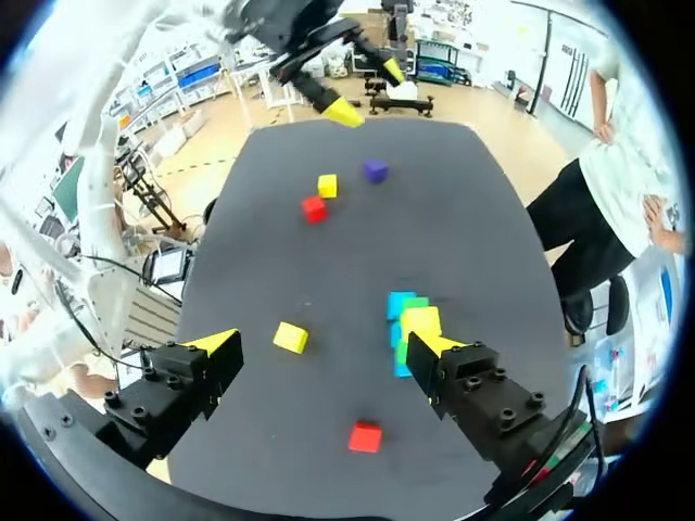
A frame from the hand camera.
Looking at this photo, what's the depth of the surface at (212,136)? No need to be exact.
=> about 219cm
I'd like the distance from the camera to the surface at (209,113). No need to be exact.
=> about 268cm
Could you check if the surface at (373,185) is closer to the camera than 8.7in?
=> nope
